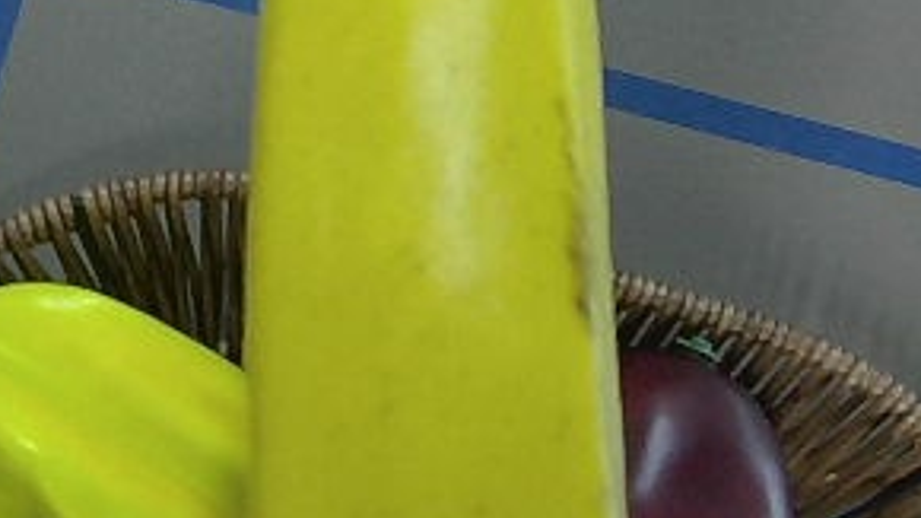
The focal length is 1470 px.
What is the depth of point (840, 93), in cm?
39.9
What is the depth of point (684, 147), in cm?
39.5
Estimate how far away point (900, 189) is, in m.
0.394
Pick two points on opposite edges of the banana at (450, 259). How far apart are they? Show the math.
True span ≈ 3.3 cm
Edges: (247, 268), (609, 252)
Span in pixels = √((609 − 247)² + (268 − 252)²) = 362 px
